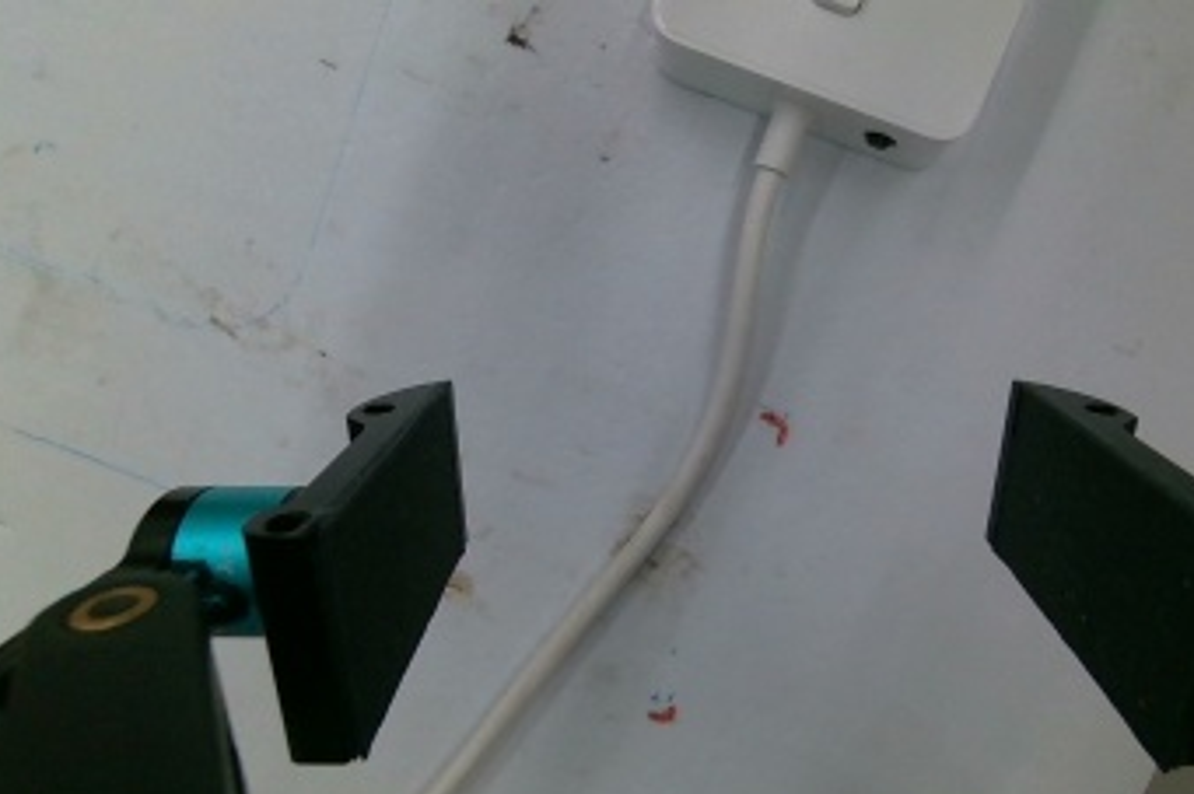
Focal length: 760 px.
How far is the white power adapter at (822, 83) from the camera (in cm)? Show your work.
Actual size ≈ 7.7 cm
Edges: (688, 83), (989, 83)
Size in the image = 989 - 688 = 301 px
Distance from the camera = focal length · actual size / size in the image = 760 · 7.7 / 301 = 19.4 cm
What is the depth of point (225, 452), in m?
0.24
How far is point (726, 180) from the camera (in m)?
0.22
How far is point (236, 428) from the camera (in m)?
0.24
